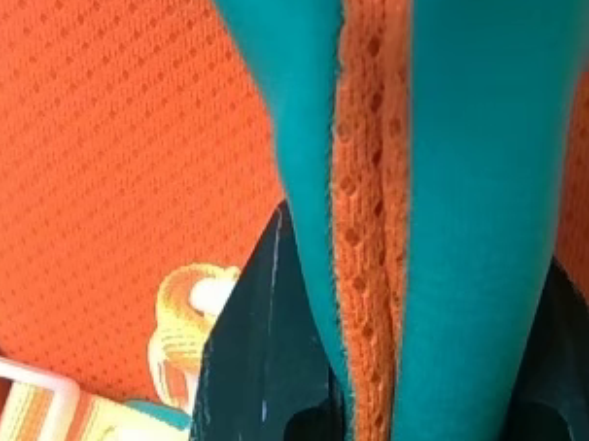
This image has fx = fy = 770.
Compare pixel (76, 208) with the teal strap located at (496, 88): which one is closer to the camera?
the teal strap located at (496, 88)
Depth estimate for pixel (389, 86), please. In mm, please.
roughly 66 mm
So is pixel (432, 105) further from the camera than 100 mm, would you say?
nope
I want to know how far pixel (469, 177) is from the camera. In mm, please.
roughly 69 mm
